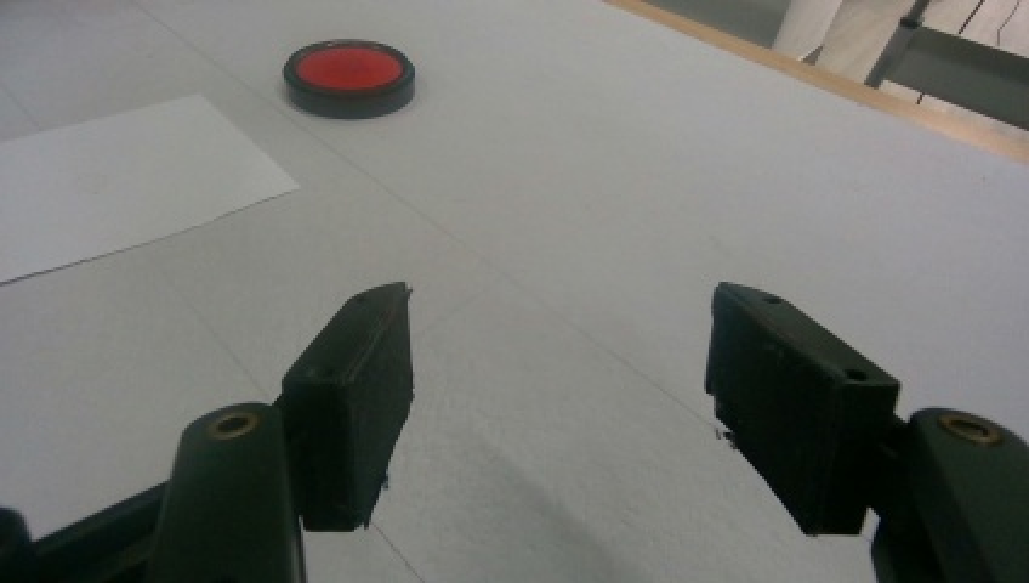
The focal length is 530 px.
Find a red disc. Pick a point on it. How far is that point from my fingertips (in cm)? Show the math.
Where the fingertips would meet: pixel (555, 321), depth: about 11.2 cm
Red disc: pixel (338, 66), depth: about 28.4 cm
Ahead = object depth - fingertip depth = 28.4 - 11.2 = 17.2 cm
Right of the fingertips: about -10.3 cm
Down from the fingertips: about -12.7 cm
Straight-line distance = sqrt(ahead^2 + right^2 + down^2) = sqrt(17.2^2 + (-10.3)^2 + (-12.7)^2) = 23.7 cm
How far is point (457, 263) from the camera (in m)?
0.206
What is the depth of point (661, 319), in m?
0.196
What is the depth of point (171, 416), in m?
0.151
